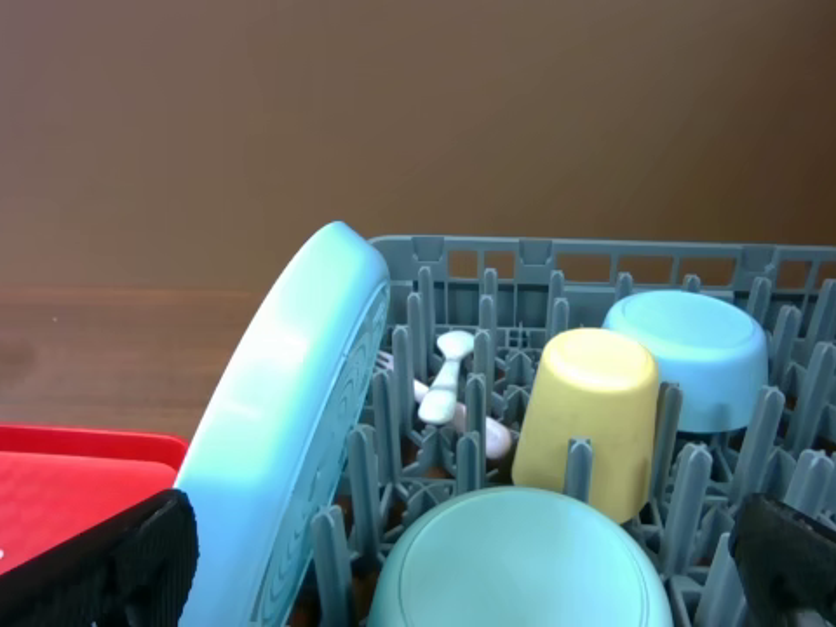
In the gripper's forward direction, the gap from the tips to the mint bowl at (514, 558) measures 6.7 cm.
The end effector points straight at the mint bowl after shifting 1.7 cm right and 8.4 cm down.
